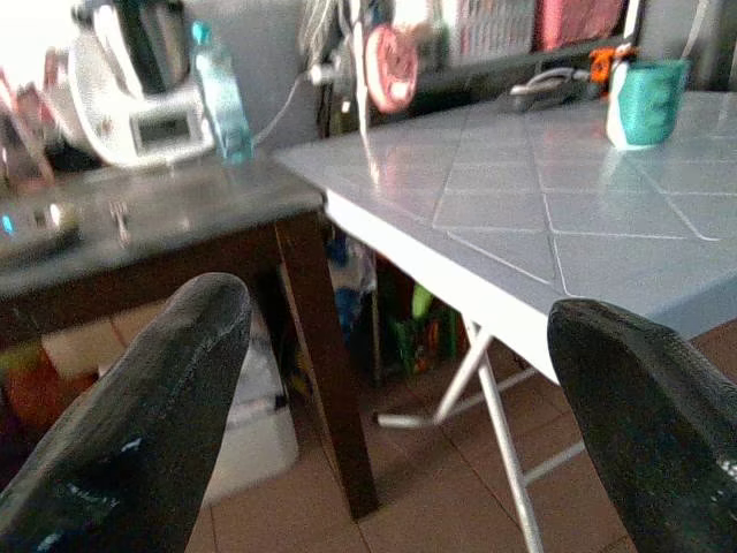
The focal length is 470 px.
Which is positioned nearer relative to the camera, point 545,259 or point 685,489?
point 685,489

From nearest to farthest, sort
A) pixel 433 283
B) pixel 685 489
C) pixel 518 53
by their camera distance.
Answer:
pixel 685 489 < pixel 433 283 < pixel 518 53

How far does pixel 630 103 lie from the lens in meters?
0.56

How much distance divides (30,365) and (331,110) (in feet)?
2.88

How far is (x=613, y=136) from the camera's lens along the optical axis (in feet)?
1.98

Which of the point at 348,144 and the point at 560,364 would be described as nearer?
the point at 560,364

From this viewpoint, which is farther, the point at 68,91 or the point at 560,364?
the point at 68,91

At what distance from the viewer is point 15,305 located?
1.722 feet

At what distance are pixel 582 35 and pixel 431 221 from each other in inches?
36.96

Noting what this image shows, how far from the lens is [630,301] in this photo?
29.1cm

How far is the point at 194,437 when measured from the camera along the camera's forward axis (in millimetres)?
71

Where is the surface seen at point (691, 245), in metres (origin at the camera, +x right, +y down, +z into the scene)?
(0.235, -0.020, 0.346)

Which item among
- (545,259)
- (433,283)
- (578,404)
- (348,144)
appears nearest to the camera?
(578,404)

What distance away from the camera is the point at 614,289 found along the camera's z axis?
306mm

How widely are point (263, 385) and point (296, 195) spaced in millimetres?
503

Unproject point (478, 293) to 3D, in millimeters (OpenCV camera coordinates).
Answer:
(78, 15, 352)

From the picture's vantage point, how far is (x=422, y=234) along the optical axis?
1.437ft

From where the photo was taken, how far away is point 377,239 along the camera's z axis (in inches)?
19.94

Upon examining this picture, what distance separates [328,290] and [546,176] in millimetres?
344

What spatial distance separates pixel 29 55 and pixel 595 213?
1.14 metres

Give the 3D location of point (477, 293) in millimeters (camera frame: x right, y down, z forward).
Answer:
(78, 15, 354)

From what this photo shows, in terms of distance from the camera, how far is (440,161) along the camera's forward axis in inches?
25.88

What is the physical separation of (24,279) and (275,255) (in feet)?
0.94
